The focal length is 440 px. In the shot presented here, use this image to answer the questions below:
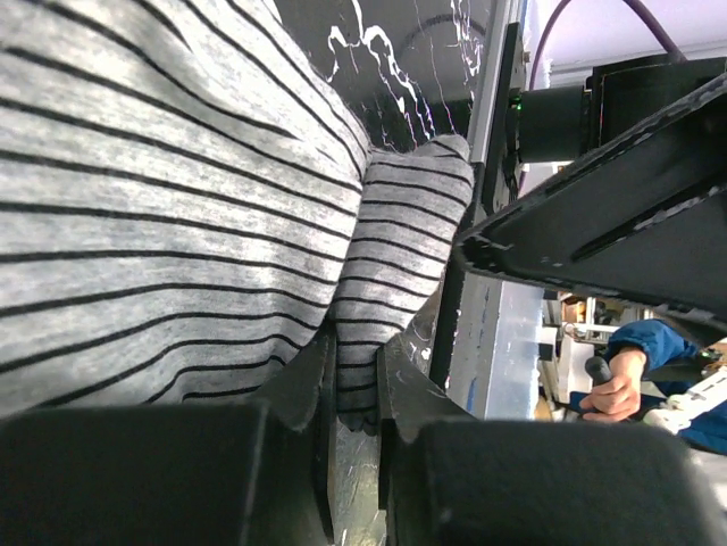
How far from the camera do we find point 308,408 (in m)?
0.079

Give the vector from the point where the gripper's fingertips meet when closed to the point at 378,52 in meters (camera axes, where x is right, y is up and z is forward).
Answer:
(0.008, 0.113, 0.034)

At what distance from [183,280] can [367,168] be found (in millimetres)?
81

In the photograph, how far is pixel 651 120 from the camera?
0.113m

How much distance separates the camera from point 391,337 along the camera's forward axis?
0.127 metres

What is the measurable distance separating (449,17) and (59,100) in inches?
10.15

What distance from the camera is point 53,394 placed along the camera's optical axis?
6.2 cm

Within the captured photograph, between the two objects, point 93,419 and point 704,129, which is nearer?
point 93,419

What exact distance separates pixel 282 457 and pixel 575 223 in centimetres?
11.2

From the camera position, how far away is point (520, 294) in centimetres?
54.3

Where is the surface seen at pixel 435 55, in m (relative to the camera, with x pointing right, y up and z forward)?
(0.039, 0.123, 0.243)

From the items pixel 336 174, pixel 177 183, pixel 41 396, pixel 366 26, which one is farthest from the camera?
pixel 366 26

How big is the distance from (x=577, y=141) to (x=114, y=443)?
40.1 cm

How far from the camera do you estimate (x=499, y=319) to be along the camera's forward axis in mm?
417

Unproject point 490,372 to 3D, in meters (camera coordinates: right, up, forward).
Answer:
(0.113, -0.086, 0.398)

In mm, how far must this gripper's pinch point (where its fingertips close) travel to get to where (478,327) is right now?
226

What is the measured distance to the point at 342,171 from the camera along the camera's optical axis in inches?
4.57

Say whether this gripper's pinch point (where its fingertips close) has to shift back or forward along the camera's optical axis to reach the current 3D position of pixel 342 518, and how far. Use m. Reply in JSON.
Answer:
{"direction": "forward", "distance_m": 0.028}

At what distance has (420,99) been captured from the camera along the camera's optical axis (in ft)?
0.748

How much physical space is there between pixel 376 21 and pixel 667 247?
5.42 inches

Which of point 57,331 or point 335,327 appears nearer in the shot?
point 57,331

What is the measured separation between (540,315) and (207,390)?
0.736 m

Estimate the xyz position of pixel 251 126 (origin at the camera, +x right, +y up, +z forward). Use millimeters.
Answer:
(-23, 31, 90)

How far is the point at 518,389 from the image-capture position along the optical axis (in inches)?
22.16

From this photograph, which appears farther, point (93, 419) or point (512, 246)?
point (512, 246)

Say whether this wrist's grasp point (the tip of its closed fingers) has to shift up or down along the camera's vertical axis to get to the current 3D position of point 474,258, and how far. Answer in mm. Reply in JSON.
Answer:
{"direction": "up", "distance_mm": 25}

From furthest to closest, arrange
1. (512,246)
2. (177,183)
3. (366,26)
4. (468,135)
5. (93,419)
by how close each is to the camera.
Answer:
1. (468,135)
2. (366,26)
3. (512,246)
4. (177,183)
5. (93,419)
